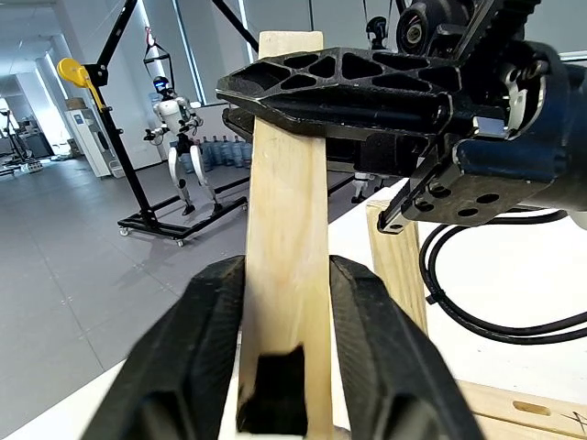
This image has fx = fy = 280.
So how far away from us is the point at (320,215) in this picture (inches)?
Roughly 3.8 in.

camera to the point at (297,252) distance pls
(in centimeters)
Roughly 9.4 cm.

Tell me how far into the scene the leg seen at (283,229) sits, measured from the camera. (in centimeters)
Roughly 9.6 cm.

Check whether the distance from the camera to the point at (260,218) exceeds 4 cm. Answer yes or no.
Yes.

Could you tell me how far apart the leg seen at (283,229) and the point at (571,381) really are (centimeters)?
Roughly 40.6 cm.

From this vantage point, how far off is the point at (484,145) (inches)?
Roughly 3.3 in.

